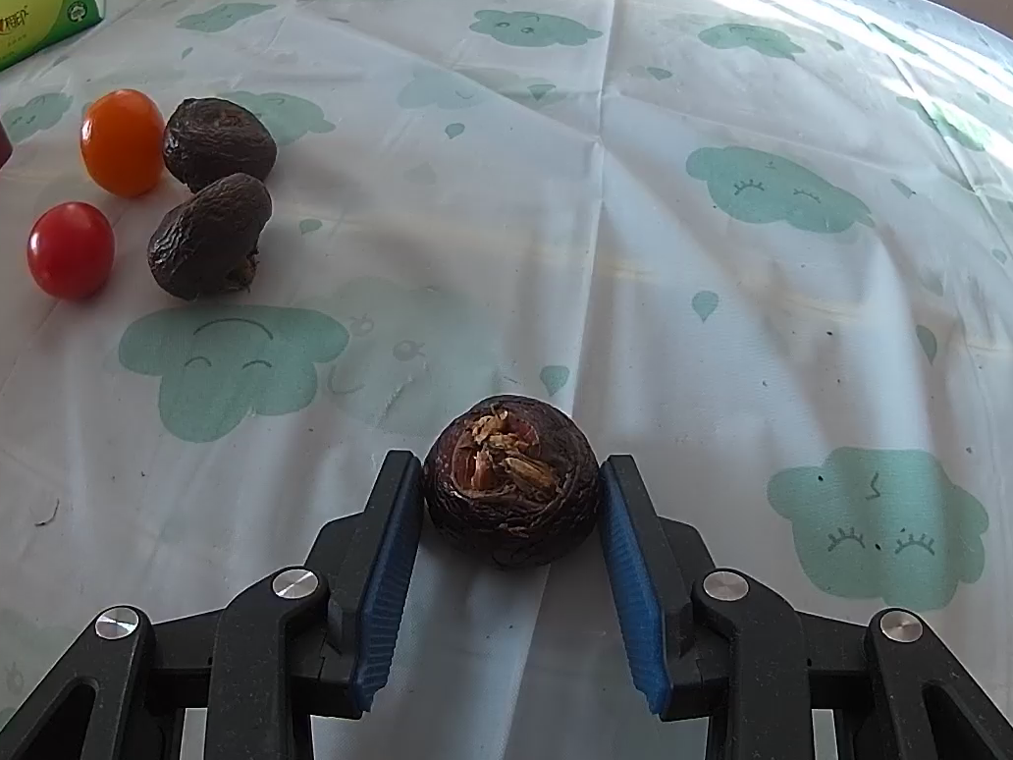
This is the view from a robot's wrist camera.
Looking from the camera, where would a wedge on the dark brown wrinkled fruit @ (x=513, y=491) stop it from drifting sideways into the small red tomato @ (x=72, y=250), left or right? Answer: left
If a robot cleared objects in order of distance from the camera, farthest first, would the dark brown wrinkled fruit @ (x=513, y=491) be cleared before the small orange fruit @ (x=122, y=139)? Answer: no
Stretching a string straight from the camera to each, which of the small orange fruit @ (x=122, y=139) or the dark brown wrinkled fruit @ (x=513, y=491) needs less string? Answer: the dark brown wrinkled fruit
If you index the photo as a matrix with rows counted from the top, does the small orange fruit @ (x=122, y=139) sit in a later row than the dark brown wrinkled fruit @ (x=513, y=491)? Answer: no
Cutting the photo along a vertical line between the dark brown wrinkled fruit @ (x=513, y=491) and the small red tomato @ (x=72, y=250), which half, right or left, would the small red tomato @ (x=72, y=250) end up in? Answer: left
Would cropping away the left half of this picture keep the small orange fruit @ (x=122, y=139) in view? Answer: no
